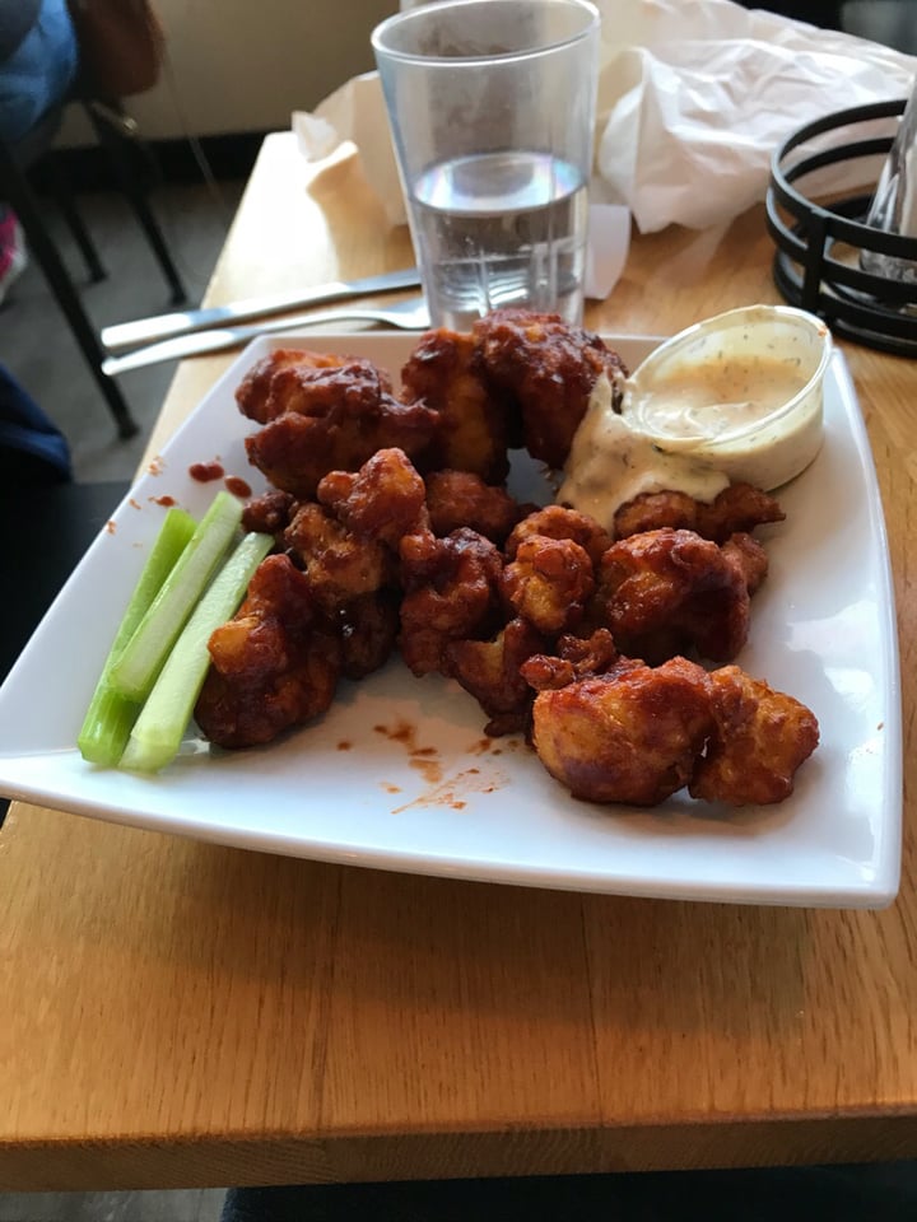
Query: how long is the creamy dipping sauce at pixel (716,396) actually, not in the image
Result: Approx. 6.8 cm
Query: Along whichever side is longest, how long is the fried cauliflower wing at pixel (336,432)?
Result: Approx. 6.6 cm
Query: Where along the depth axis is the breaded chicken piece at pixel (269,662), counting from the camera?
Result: Approx. 48.3 cm
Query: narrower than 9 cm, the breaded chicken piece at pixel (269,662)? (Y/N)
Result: Y
